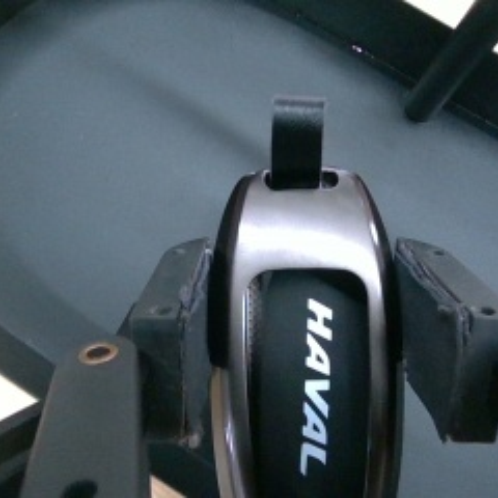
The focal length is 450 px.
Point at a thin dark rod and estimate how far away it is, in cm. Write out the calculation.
Location: (459, 57)
Endpoints: (448, 40), (478, 65)
Span in pixels = √((478 − 448)² + (65 − 40)²) = 39 px
True span ≈ 1.1 cm
Distance = focal length × true span ÷ span in pixels = 450 × 1.1 ÷ 39 = 12.7 cm
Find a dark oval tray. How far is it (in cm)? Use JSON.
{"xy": [65, 177], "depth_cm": 15.7}
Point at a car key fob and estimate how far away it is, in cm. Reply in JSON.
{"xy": [301, 343], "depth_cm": 8.6}
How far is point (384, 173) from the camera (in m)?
0.16
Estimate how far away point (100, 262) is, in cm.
15.2
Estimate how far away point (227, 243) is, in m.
0.09
